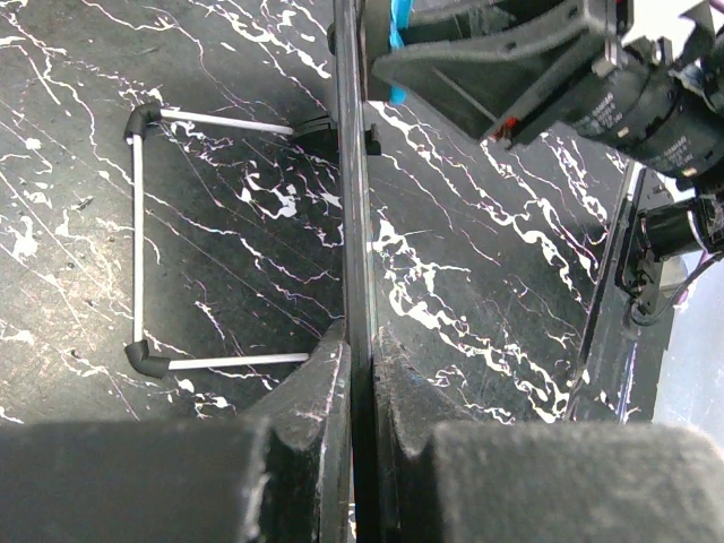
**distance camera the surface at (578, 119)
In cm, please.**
That's 27.6 centimetres.

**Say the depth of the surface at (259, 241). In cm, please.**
31.9 centimetres or so.

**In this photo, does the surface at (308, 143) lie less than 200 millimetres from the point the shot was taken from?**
No.

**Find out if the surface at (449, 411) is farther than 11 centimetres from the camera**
No.

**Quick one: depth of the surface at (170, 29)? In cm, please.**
Close to 31.7 centimetres.

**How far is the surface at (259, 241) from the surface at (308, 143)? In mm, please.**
Looks like 87 millimetres.

